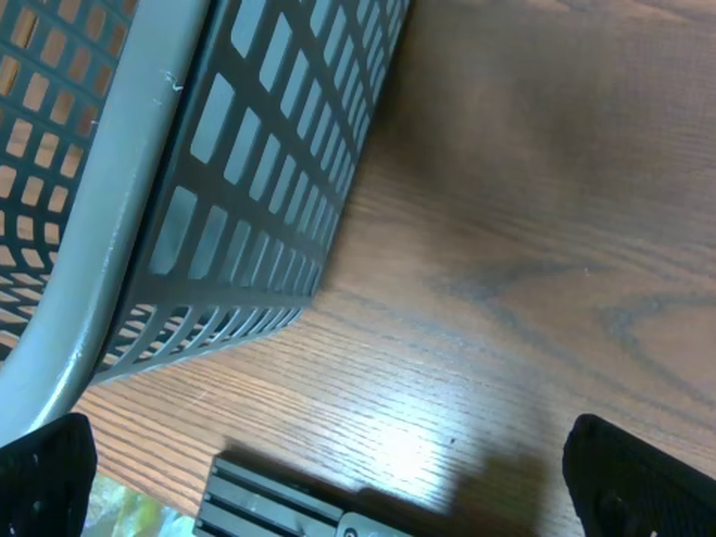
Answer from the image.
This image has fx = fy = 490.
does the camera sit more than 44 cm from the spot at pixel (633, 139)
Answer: No
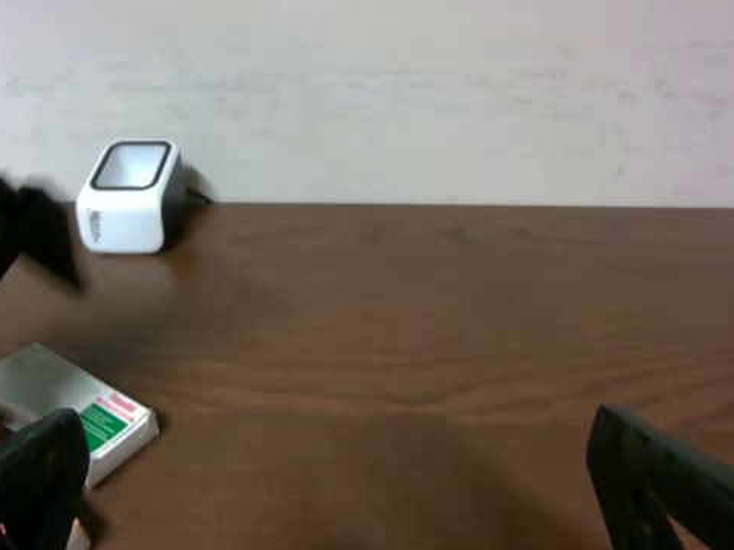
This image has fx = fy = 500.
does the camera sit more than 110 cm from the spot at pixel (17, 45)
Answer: No
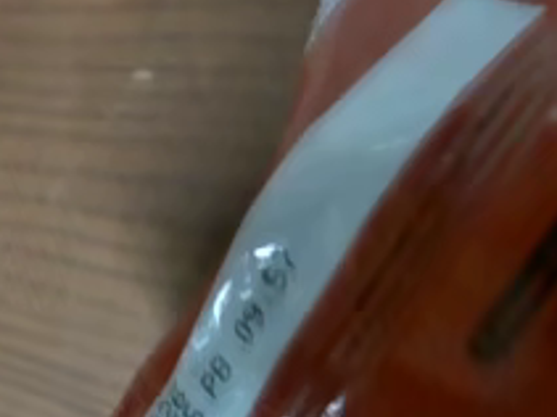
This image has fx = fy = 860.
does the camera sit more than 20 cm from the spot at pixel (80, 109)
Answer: No
